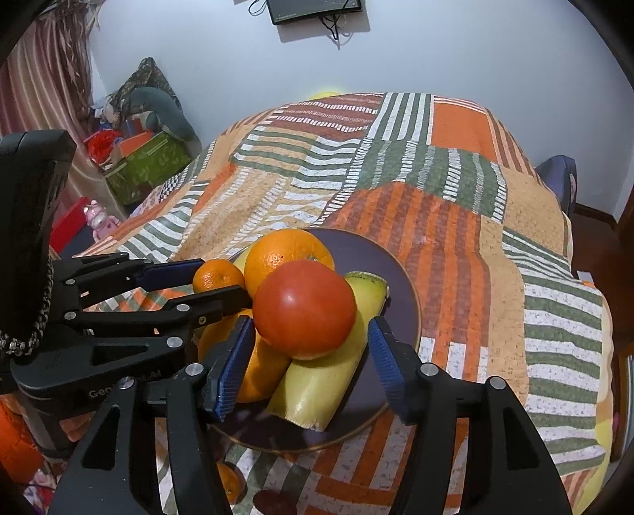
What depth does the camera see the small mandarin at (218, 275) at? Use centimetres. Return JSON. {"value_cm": 15.4}
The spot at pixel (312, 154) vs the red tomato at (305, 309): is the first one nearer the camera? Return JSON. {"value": false}
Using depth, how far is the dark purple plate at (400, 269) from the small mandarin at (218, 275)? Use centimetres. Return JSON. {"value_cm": 13.0}
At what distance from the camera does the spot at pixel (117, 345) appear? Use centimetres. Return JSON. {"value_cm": 6.9}
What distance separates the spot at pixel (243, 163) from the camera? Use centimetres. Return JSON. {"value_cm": 35.5}
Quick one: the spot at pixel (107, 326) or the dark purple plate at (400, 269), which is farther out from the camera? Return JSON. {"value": "dark purple plate at (400, 269)"}
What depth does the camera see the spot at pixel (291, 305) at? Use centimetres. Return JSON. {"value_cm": 10.7}
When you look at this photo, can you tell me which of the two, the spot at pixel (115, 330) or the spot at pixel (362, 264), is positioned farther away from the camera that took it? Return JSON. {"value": "spot at pixel (362, 264)"}
